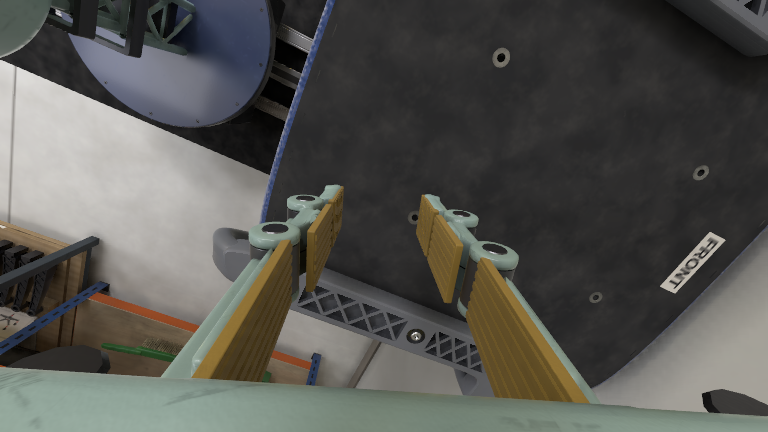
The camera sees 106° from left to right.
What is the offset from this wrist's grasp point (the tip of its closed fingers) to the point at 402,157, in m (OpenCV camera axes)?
(0.018, -0.055, 0.057)

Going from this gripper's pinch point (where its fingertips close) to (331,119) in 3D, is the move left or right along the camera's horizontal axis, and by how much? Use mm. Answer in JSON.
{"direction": "left", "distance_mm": 43}

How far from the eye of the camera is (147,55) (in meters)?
0.720

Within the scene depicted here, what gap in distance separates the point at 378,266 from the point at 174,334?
134.0 cm

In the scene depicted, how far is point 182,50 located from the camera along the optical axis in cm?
70.1

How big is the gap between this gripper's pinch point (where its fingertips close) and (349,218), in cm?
8.2

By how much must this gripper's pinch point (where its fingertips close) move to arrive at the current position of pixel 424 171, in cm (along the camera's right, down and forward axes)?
(3.8, -4.4, 6.2)

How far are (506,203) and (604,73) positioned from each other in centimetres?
12.8

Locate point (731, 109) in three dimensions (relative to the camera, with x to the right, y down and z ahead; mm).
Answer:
(299, -91, 249)

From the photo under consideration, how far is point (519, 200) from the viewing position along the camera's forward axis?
10.75 inches

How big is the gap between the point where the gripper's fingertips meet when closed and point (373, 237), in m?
0.085

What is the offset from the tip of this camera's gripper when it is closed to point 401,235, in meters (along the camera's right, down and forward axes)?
(0.019, 0.016, 0.083)

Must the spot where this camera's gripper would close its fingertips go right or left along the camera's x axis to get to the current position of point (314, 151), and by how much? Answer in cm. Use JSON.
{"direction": "left", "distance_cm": 5.9}

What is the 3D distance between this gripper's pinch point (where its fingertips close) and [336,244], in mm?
99

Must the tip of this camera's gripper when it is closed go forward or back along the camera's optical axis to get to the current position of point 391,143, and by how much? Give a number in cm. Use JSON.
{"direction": "forward", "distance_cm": 5.3}

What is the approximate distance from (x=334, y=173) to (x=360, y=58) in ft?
0.314

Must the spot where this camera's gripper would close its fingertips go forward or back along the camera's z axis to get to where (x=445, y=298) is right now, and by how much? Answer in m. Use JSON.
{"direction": "back", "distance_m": 0.058}

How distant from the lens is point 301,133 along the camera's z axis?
0.248 m

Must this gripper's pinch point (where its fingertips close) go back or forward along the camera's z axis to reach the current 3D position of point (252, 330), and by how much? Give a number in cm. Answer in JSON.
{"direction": "back", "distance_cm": 12.2}

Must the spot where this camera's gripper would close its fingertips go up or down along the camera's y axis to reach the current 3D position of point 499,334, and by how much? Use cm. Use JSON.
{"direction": "down", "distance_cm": 3.6}
